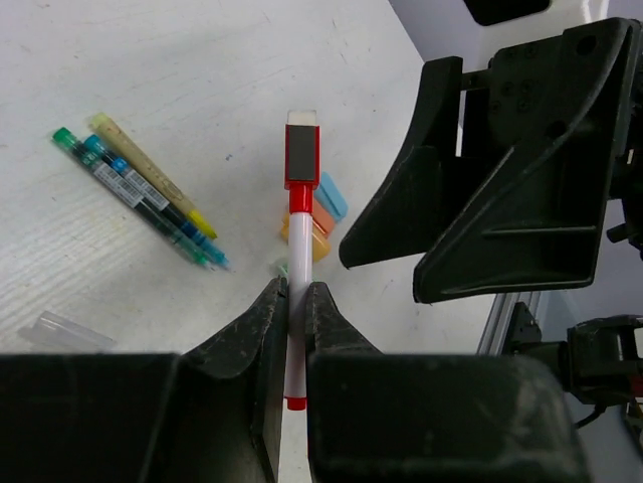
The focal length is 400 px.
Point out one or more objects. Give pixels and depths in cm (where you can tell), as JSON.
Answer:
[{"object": "red-capped pen", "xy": [292, 253], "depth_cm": 14.7}, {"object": "orange cap", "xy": [318, 233]}, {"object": "pale green cap", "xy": [280, 269]}]

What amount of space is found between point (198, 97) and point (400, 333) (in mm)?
279

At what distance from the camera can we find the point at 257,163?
0.325 metres

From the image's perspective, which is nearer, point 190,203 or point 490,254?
point 490,254

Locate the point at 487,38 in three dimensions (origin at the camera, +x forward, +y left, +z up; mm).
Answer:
(200, -89, 106)

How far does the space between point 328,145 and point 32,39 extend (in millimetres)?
241

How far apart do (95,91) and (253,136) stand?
12.0 centimetres

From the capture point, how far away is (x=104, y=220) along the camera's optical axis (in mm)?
235

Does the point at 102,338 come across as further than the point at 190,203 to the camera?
No

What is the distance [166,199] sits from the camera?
255 mm

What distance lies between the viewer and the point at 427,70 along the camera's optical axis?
21.0 centimetres

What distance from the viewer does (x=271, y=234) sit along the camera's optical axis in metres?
0.316

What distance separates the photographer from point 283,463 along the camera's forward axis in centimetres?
27.2

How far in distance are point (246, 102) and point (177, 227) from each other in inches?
5.45

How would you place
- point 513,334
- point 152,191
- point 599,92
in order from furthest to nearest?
point 513,334 → point 152,191 → point 599,92

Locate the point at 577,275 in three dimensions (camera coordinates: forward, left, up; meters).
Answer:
(0.162, -0.109, -0.012)

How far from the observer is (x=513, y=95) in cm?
18.2

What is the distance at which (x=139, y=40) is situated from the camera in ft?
0.922
